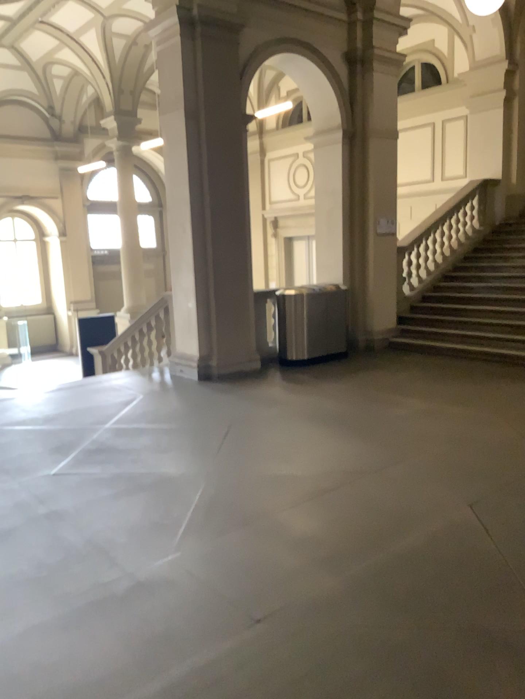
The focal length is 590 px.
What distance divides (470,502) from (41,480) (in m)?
2.83

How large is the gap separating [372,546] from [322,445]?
1572 mm

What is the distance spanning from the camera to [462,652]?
7.32ft

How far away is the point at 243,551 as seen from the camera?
304cm

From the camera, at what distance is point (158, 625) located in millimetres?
2455

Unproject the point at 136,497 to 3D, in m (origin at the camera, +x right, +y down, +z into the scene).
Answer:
(-0.80, 0.99, 3.75)

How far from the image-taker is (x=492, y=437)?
458 cm

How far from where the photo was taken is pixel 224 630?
2408 mm

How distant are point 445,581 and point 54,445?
3.29 meters

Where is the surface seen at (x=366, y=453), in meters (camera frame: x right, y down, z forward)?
(0.78, 0.83, 4.36)

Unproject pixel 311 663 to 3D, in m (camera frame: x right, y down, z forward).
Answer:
(0.19, 1.21, 2.20)

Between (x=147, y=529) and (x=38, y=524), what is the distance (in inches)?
26.6

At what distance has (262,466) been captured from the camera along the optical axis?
4199 mm

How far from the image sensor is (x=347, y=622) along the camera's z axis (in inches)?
95.7

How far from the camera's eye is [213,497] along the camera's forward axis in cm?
371

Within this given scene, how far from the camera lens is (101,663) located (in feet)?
7.33
